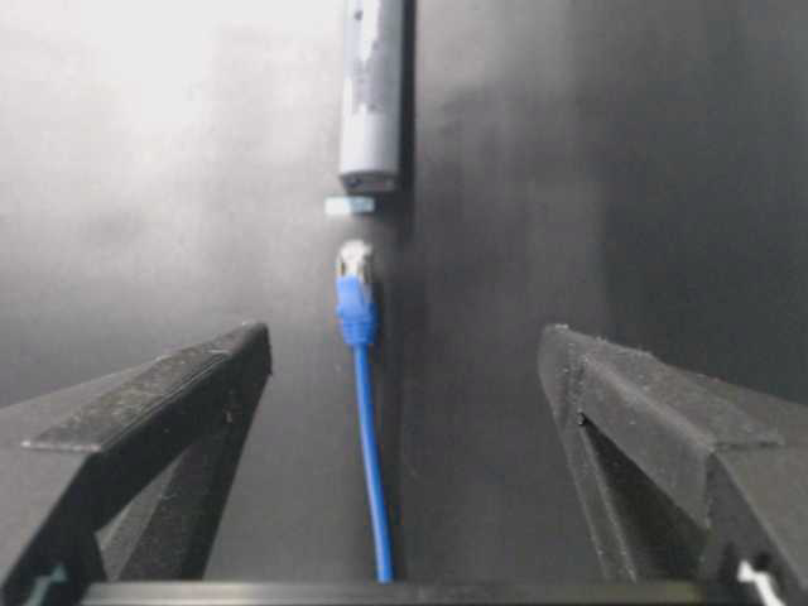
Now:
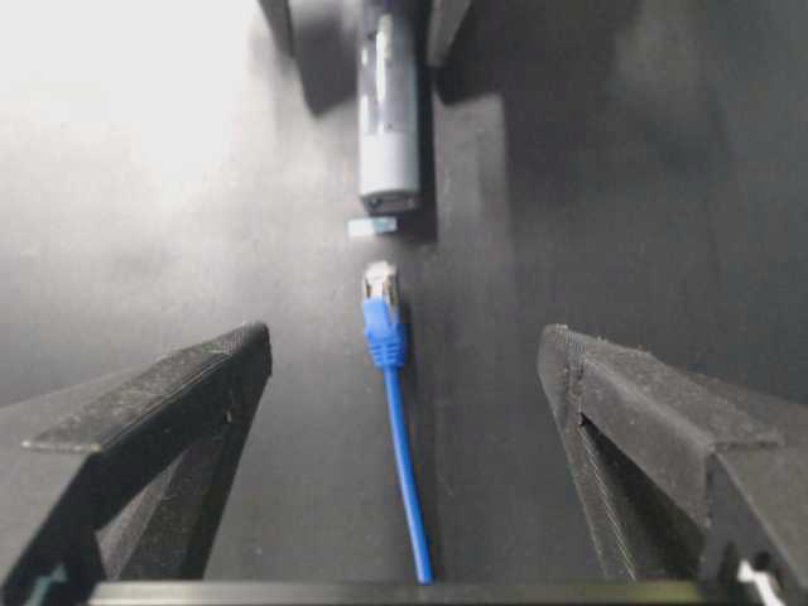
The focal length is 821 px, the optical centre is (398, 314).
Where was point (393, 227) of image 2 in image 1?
[370, 207]
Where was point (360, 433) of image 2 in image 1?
[327, 411]
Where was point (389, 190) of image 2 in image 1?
[368, 170]
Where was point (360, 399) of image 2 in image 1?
[329, 377]
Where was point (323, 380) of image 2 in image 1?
[293, 356]
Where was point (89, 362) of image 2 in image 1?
[56, 327]
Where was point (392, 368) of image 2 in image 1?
[362, 346]
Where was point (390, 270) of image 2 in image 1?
[366, 250]
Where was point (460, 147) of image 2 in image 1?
[442, 129]
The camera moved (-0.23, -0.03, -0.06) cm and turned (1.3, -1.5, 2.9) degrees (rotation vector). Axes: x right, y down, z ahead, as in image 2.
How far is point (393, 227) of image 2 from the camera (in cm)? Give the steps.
Same point in image 1: (370, 207)
Lens distortion: small
Without the rotation = (370, 207) rotated by (-1.3, 1.5, -2.9) degrees = (387, 227)
Shift in x = 387 - 393 = -6 px, too small to triangulate
Depth ≈ 30.4 cm
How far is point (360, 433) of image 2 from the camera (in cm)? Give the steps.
Same point in image 1: (327, 411)
Lens distortion: small
Without the rotation = (327, 411) rotated by (-1.3, 1.5, -2.9) degrees = (354, 433)
Shift in x = 354 - 360 = -6 px, too small to triangulate
Depth ≈ 28.3 cm
